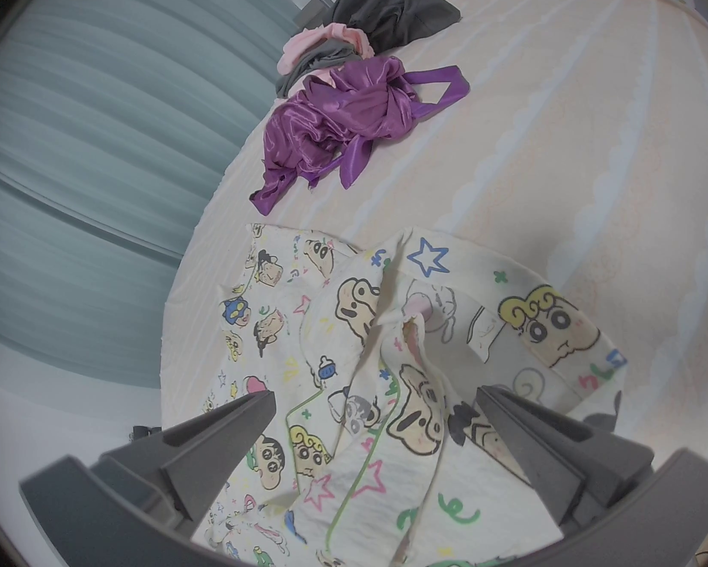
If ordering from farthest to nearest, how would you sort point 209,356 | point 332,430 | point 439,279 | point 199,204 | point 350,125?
point 199,204 → point 209,356 → point 350,125 → point 332,430 → point 439,279

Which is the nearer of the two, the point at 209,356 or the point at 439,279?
the point at 439,279

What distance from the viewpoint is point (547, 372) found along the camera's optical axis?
7.9 centimetres

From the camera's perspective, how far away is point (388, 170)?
0.20m

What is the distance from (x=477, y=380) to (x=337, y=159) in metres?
0.26

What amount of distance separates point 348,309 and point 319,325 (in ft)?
0.10

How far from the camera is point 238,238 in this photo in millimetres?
423

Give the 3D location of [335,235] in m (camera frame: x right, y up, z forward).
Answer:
(-0.018, 0.046, 0.215)

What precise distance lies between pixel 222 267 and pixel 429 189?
0.45 m

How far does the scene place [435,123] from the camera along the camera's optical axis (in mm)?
175

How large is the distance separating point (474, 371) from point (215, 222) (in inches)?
31.85

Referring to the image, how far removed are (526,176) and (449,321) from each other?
10.9 centimetres

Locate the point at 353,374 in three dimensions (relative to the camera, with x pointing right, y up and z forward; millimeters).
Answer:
(-1, -64, 150)

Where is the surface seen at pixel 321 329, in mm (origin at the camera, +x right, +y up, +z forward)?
(-25, -34, 166)

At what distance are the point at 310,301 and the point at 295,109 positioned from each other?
23.6cm

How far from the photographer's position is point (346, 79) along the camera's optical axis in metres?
0.19

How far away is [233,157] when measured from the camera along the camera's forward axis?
3.682 ft

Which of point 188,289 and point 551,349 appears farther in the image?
point 188,289

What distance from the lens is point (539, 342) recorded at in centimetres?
8.3

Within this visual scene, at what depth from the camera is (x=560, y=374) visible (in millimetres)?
75

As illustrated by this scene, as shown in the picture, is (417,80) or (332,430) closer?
(332,430)

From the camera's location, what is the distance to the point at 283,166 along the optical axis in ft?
1.00

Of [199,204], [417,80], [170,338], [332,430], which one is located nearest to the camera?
[332,430]
